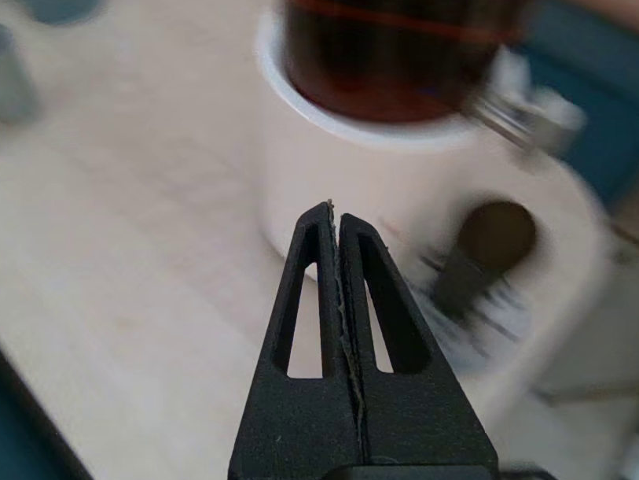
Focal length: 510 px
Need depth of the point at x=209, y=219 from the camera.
600 mm.

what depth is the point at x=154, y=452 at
456 mm.

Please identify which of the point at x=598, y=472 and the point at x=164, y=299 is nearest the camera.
The point at x=164, y=299.

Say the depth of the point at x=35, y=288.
534 mm.

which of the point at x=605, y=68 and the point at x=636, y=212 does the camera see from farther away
The point at x=636, y=212.

